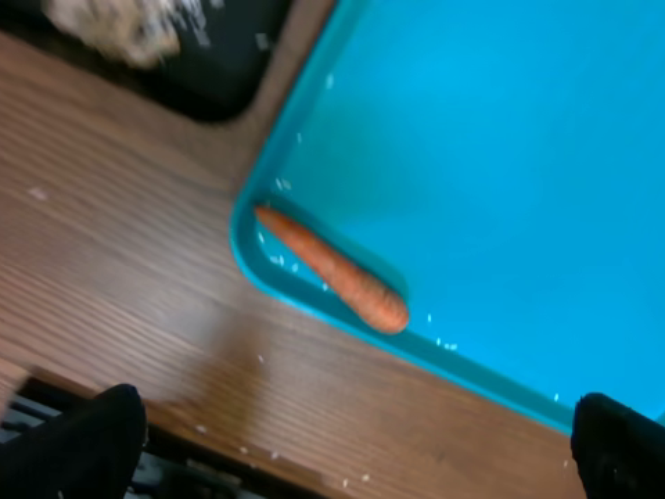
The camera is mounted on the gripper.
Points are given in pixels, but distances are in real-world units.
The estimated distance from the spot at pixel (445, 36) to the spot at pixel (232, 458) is fourteen inches.
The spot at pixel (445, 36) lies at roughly ten inches from the camera.
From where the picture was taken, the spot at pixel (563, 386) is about fourteen inches away.
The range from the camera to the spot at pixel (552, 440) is fifteen inches.
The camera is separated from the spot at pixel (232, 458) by fifteen inches.
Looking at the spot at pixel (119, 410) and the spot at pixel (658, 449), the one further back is the spot at pixel (119, 410).
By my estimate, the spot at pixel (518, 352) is thirteen inches from the camera.
